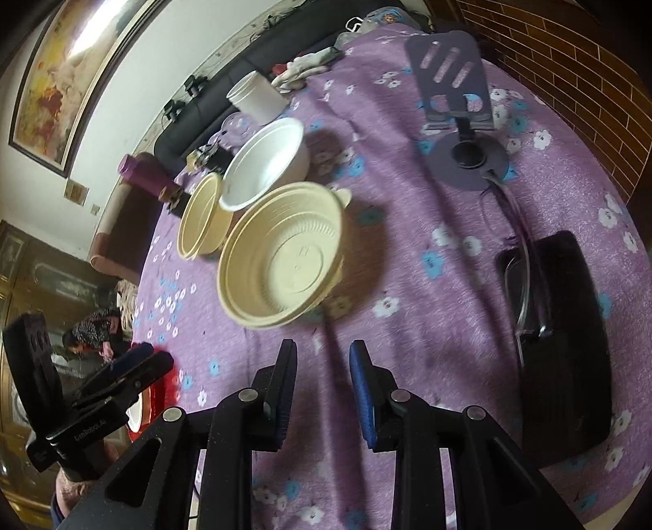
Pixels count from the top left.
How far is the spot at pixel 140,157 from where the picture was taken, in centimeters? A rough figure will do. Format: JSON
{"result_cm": 143}

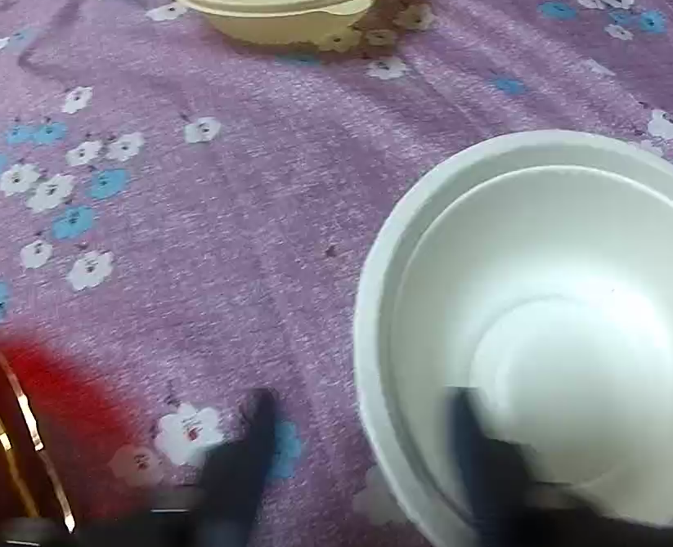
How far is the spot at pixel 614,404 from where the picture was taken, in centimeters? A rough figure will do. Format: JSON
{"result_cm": 15}

